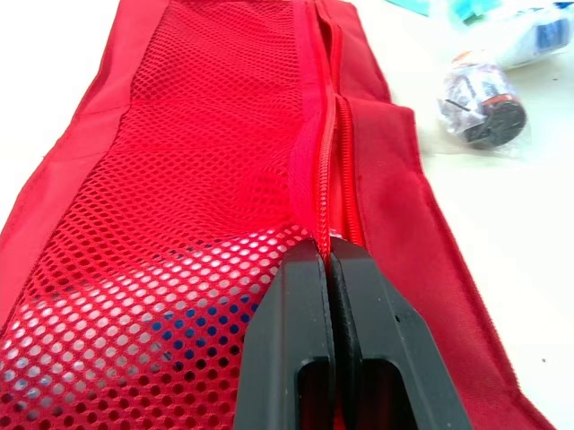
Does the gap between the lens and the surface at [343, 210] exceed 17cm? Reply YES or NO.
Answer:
NO.
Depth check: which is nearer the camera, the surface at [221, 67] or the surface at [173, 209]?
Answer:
The surface at [173, 209].
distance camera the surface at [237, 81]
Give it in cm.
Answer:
Around 16.9cm.
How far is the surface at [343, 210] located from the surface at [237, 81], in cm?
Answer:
Around 9.1cm.
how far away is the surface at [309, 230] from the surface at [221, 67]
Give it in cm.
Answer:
Around 11.1cm.
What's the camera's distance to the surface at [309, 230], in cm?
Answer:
Around 10.4cm.
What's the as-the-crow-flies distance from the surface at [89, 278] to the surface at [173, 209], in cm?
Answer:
Around 3.3cm.
